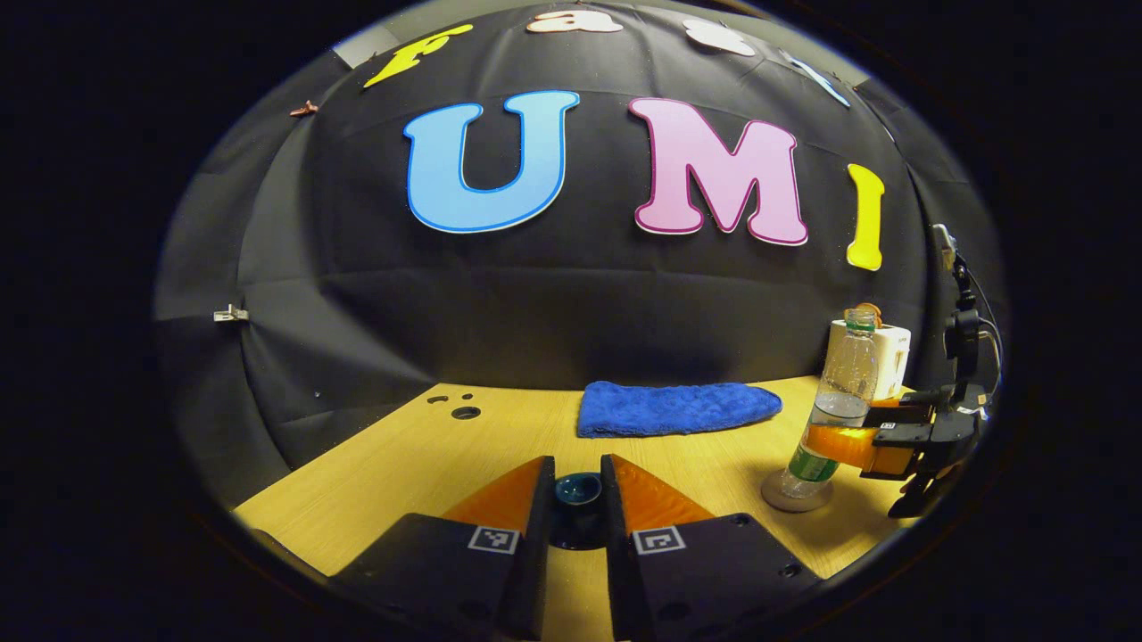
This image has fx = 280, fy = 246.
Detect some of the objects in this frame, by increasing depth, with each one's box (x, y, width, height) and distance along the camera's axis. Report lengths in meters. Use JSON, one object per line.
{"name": "pink letter", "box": [629, 98, 178, 147], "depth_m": 0.357}
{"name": "blue letter", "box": [404, 91, 175, 143], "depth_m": 0.398}
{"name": "blue towel", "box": [578, 381, 204, 57], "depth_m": 0.438}

